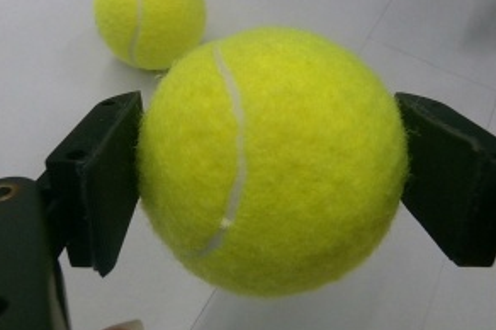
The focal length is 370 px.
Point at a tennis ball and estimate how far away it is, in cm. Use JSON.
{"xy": [274, 155], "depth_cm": 7.8}
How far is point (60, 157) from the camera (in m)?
0.076
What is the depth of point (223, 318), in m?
0.171
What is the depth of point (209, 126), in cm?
8.1
